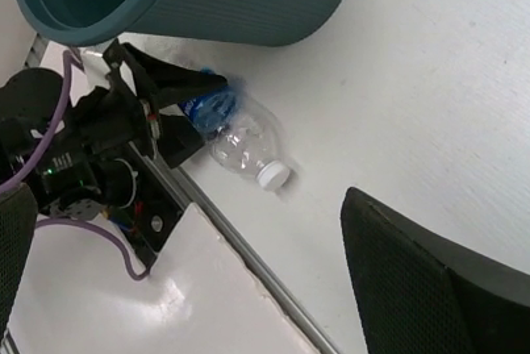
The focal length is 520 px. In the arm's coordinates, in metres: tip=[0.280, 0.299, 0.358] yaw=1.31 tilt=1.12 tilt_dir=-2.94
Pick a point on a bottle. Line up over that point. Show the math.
Bottle: at (245, 146)
Going straight down, the gripper lands at: (496, 176)
Error right in the image ≈ -0.244 m
Error up in the image ≈ 0.026 m
Image right, in the arm's axes = (cos(yaw), sin(yaw)) = (cos(1.31), sin(1.31)) = (0.258, 0.966)
Image up, in the arm's axes = (-sin(yaw), cos(yaw)) = (-0.966, 0.258)
Move = error right × image right + error up × image up = -0.244 × (0.258, 0.966) + 0.026 × (-0.966, 0.258) = (-0.088, -0.229) m
New position = tip + move = (0.280, 0.299) + (-0.088, -0.229) = (0.192, 0.070) m
Length of the move = √((-0.088)² + (-0.229)²) = 0.245 m
Lined up already (within 0.02 m)? 0.245 ≥ 0.02, so no
